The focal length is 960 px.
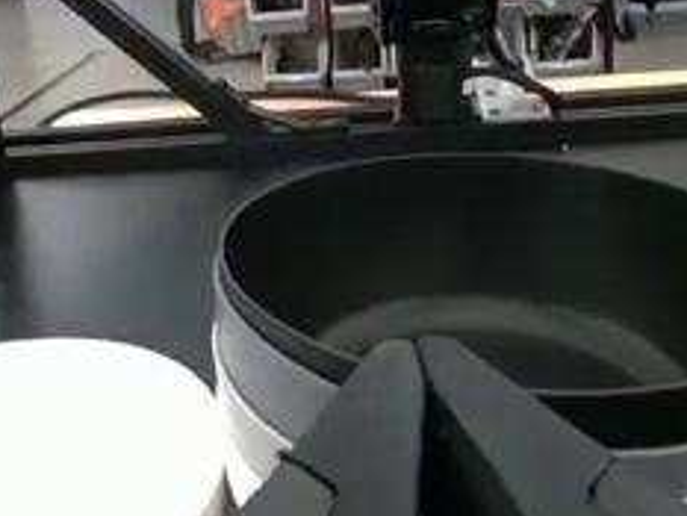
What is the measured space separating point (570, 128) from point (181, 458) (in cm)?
44.4

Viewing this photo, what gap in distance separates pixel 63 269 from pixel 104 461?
9.47 inches

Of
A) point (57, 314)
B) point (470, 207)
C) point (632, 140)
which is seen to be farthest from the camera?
point (632, 140)

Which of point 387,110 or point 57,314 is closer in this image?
point 57,314

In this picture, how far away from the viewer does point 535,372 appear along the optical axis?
31.1 cm

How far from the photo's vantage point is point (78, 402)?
14.06 inches

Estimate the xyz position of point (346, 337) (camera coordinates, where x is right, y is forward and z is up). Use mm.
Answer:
(1, 322, -26)

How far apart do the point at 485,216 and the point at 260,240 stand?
0.286 ft

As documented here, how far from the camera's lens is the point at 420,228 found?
33.7 centimetres

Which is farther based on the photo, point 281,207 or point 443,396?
point 281,207

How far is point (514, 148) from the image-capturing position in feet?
2.296

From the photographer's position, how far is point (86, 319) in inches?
19.83

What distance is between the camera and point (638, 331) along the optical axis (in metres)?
0.317

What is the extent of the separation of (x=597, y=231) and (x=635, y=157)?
346 mm

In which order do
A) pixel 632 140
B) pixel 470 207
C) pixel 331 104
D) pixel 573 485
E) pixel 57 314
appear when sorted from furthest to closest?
pixel 331 104 → pixel 632 140 → pixel 57 314 → pixel 470 207 → pixel 573 485

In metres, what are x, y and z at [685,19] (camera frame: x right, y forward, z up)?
(1.309, 3.642, 0.919)

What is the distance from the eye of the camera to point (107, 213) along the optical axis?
63.8 cm

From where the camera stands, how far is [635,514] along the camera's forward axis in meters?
0.067

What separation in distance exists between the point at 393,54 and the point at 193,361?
329mm

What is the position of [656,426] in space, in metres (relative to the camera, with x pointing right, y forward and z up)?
(0.066, 0.206, -0.035)

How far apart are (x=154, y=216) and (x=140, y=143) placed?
0.392ft

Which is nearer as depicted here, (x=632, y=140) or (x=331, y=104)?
(x=632, y=140)

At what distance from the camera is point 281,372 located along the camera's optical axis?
0.741 ft
